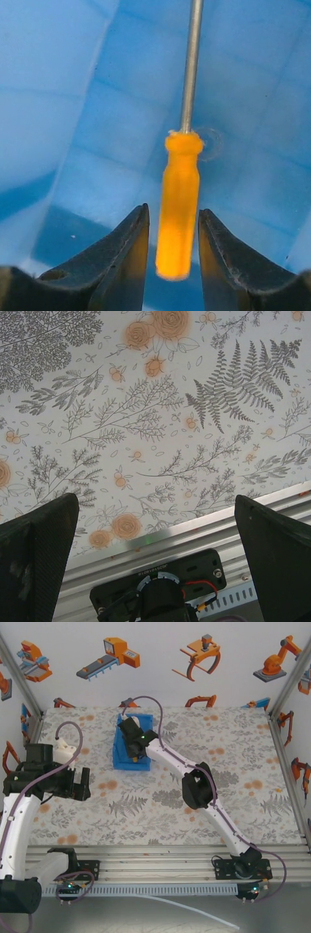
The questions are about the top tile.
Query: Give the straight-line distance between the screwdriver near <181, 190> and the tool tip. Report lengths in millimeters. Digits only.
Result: 12
